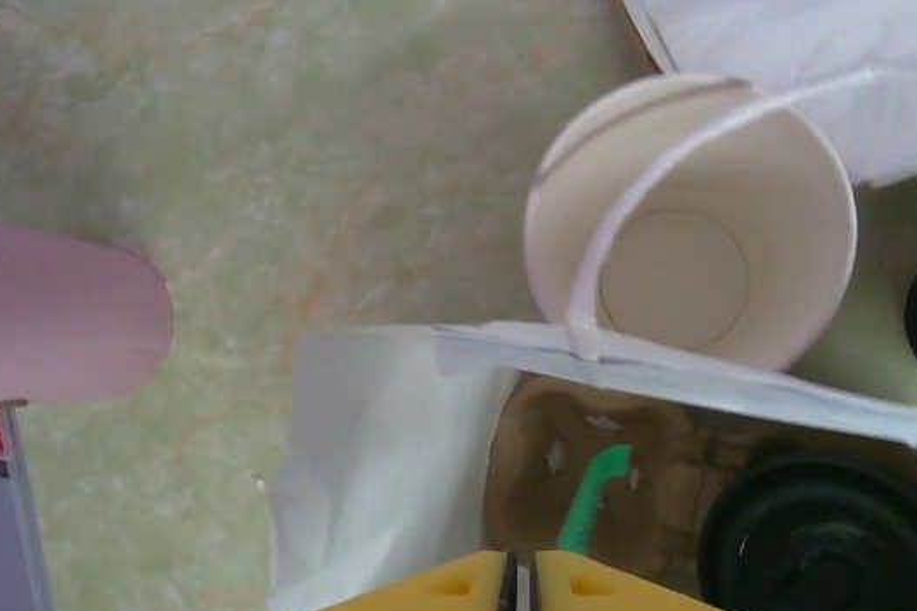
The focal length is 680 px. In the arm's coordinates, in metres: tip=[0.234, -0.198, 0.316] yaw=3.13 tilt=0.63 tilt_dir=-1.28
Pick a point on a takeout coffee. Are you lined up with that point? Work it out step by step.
Takeout coffee: at (824, 565)
Where the gripper would land if it went straight down: (633, 431)
Offset right in the picture ≈ 0.072 m
Offset up in the picture ≈ -0.038 m
Picture right, in the arm's axes = (cos(yaw), sin(yaw)) = (cos(3.13), sin(3.13)) = (-1.000, 0.012)
Picture up, in the arm's axes = (-sin(yaw), cos(yaw)) = (-0.012, -1.000)
Move = offset right × picture right + offset up × picture up = 0.072 × (-1.000, 0.012) + (-0.038) × (-0.012, -1.000) = (-0.072, 0.039) m
Target = tip + move = (0.234, -0.198) + (-0.072, 0.039) = (0.162, -0.159) m
Length of the move = √((-0.072)² + 0.039²) = 0.082 m
Lined up (within 0.02 m)? 0.082 ≥ 0.02, so no
